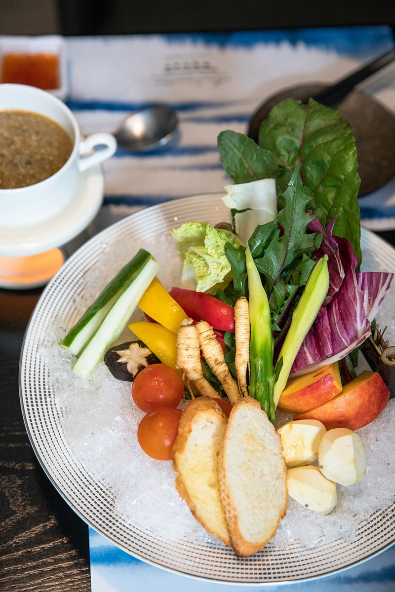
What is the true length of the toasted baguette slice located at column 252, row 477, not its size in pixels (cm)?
Looks like 9.0 cm.
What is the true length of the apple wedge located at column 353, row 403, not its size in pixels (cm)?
Looks like 6.2 cm.
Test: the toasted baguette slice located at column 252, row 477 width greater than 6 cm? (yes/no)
No.
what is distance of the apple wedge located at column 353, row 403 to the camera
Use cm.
I'd say 52.1 cm.
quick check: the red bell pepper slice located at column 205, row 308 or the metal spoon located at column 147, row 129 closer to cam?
The red bell pepper slice is the nearer one.
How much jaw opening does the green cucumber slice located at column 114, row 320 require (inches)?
It's about 0.6 in across.
